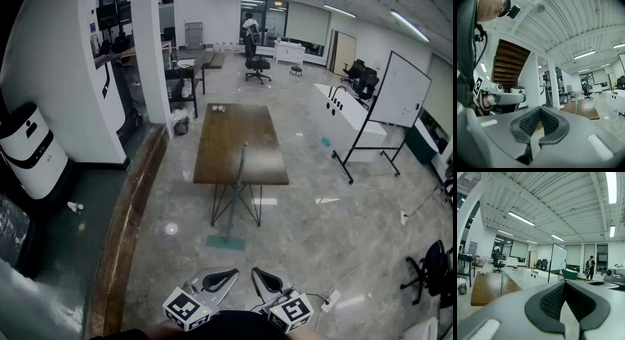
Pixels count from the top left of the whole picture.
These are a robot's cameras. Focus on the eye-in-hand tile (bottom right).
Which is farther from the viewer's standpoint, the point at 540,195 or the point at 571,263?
the point at 571,263

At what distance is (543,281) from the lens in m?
2.453

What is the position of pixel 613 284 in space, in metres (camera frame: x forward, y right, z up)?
(0.099, 0.155, -0.074)

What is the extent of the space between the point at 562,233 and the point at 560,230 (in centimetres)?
40.8

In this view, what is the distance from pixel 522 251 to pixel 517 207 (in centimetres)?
409.8

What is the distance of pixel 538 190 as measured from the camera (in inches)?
57.43

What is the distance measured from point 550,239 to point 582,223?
3020 mm

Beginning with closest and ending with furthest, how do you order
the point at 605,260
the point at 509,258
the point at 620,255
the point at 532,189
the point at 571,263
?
the point at 532,189 → the point at 620,255 → the point at 605,260 → the point at 571,263 → the point at 509,258

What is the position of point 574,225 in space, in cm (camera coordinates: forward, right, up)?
(277.2, 150.4, 142.4)

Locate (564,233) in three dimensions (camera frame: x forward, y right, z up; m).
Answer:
(3.913, 1.375, 1.403)

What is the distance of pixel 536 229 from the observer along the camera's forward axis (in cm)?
417.7

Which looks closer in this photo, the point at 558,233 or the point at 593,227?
the point at 593,227

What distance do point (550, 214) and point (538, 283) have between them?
2.519 meters

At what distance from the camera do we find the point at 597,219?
178.9cm

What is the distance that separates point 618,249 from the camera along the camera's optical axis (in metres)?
2.455

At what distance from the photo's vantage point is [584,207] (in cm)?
154.7

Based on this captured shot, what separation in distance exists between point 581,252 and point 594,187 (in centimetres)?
416.2

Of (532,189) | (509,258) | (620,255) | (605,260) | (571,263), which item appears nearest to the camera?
(532,189)

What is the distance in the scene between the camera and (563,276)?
179.91 inches

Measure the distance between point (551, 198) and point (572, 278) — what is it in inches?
176.01

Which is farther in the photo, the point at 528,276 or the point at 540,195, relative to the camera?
the point at 528,276

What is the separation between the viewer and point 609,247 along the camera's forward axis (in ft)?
9.493

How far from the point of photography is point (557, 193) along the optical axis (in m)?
1.406
